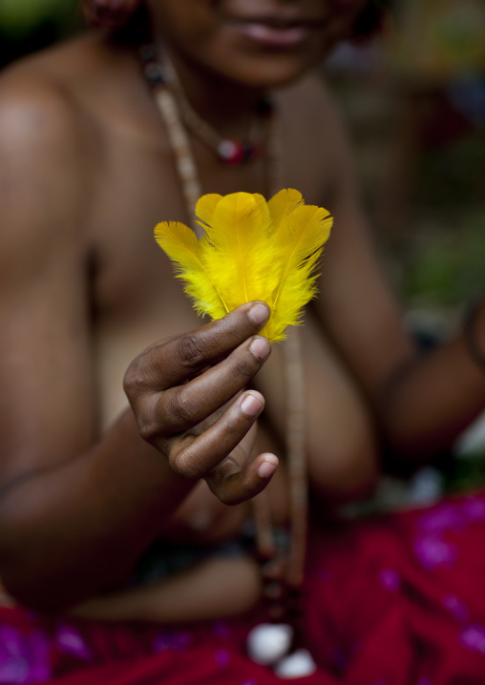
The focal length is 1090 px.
[request] the white shell seen at <268, 642> how wide
(in millimetres)
[reply] 27
[request] How long is the beaded necklace seen at <292, 349> in reality? (in millimetres)
[reply] 462
[request] What depth does the camera see the white shell seen at <268, 642> at? (in millimetres)
[reply] 744
